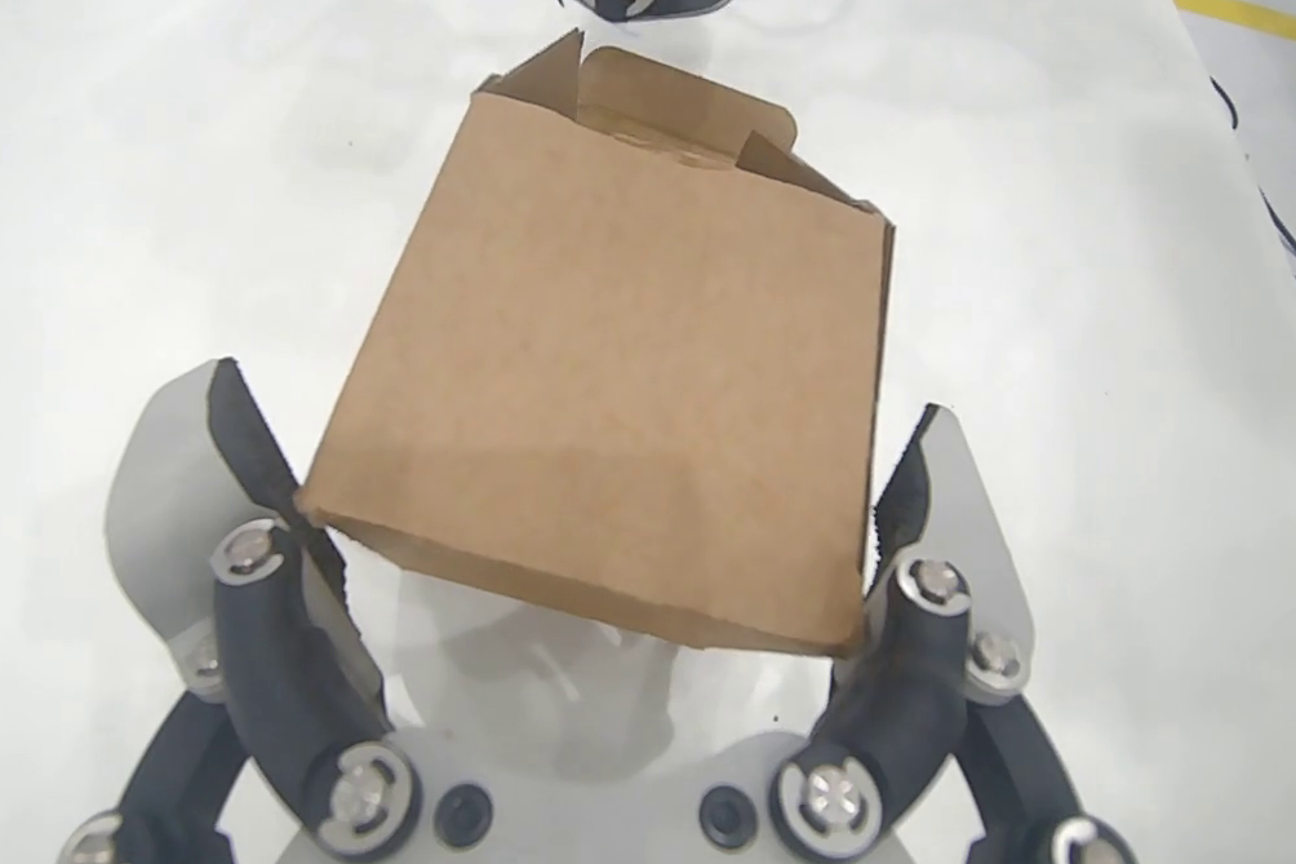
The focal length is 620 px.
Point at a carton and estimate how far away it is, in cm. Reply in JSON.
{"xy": [617, 373], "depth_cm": 9.8}
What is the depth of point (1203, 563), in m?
0.190
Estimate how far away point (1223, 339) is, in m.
0.229
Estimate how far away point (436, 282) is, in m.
0.100
